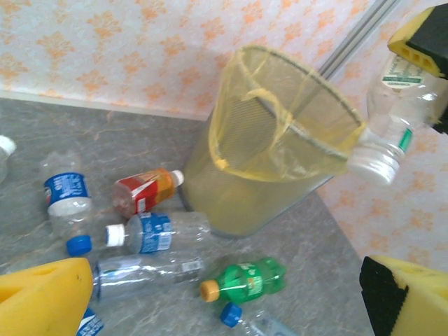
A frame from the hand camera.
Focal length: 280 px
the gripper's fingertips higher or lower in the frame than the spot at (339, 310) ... Higher
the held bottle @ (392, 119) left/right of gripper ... Right
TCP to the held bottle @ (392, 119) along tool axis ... 6.5 inches
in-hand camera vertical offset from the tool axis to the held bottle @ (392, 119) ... Up 0.3 inches
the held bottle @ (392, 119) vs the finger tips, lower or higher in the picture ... Higher
